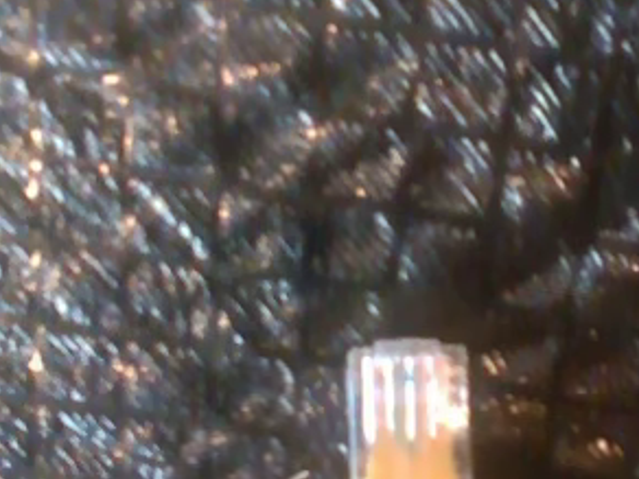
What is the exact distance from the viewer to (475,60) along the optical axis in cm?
12.1

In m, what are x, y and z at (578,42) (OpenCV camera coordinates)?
(0.023, -0.018, 0.118)

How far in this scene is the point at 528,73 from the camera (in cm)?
12.0

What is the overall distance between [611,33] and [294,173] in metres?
0.032

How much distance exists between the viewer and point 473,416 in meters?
0.133

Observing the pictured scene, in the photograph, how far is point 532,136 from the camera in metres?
0.122

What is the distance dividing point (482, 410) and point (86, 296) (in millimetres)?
41

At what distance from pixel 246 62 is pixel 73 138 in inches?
0.74

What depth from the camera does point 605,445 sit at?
0.131 metres

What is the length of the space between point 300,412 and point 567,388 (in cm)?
2.7

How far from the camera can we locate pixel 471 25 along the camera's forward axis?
12.0cm

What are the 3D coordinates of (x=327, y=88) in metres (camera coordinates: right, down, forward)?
(0.001, -0.014, 0.124)

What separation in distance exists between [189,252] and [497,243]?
0.099 ft

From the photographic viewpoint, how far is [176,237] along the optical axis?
0.132 m

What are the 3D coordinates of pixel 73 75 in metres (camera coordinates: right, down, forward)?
(-0.023, -0.015, 0.129)

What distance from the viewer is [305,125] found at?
12.6 cm

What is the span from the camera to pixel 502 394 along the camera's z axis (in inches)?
5.17
